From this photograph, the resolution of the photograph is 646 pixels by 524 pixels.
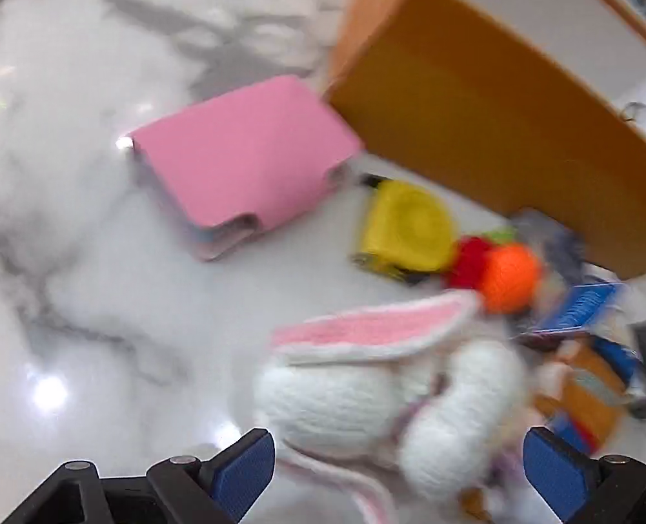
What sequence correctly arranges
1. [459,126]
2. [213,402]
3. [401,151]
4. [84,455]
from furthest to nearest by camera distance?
[401,151] → [459,126] → [213,402] → [84,455]

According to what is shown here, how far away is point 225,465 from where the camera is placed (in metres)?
0.10

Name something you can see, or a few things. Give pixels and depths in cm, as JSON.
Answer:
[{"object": "crocheted rabbit", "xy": [386, 401], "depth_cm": 14.6}]

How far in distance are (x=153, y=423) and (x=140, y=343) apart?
35 millimetres

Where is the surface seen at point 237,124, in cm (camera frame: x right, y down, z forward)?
(-4.4, -7.0, 23.6)

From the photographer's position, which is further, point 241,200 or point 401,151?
point 401,151

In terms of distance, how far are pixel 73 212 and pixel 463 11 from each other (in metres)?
0.20

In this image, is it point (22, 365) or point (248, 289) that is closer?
point (22, 365)

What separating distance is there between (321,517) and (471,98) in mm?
217

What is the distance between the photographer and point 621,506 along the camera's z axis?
2.58 inches

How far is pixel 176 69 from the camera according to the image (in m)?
0.26

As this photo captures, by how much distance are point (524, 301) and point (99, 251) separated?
0.22 m

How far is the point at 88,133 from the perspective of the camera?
0.22 metres

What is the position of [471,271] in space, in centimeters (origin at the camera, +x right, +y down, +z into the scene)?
(7.9, 0.4, 25.0)

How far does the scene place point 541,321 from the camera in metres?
0.26

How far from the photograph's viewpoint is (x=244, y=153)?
22.9 centimetres

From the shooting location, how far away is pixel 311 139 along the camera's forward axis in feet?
0.80

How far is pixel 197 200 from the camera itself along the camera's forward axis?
8.18 inches
